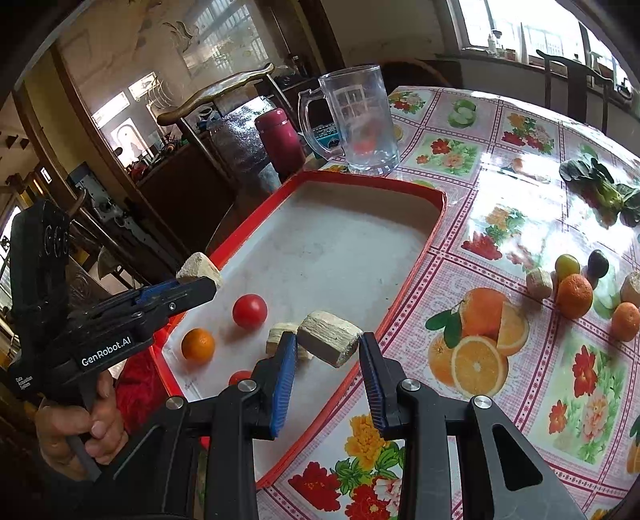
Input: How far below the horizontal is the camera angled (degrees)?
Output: around 45°
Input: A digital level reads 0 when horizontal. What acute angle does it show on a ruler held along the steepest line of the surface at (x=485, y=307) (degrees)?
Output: around 0°
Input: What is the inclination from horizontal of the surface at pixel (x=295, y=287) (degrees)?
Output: around 1°
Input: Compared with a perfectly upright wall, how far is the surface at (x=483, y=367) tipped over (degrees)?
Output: around 89°
